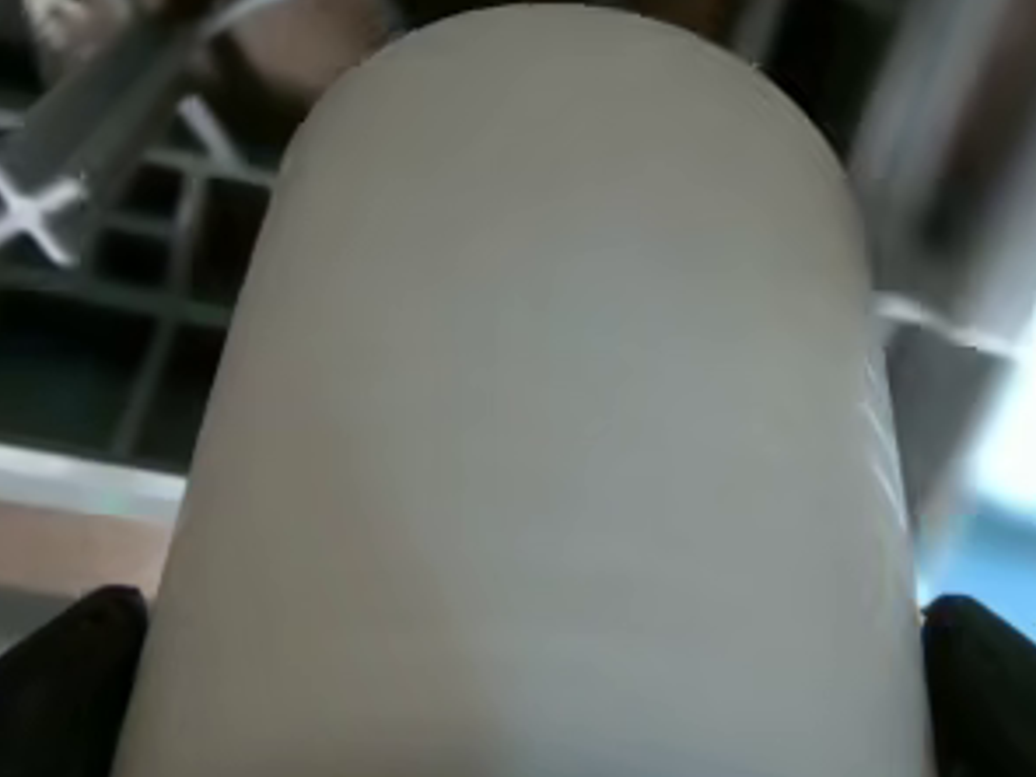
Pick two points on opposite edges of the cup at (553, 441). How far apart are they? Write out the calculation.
True size ≈ 5.5 cm
Opposite edges: (201, 441), (894, 441)
Size in the image = 894 - 201 = 693 px
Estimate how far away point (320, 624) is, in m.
0.07
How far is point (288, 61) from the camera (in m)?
0.20
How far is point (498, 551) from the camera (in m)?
0.07
